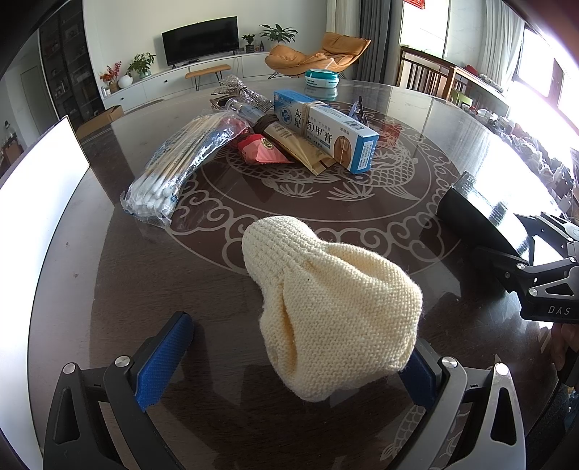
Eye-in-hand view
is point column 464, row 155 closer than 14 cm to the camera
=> no
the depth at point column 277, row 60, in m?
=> Looks like 1.320 m.
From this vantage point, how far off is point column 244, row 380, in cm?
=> Depth: 9.8 cm.
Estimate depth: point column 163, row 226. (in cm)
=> Point column 163, row 226 sits about 15.6 cm away.
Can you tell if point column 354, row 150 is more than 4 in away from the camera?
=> yes
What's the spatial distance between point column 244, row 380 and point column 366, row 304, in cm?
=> ~7.5 cm
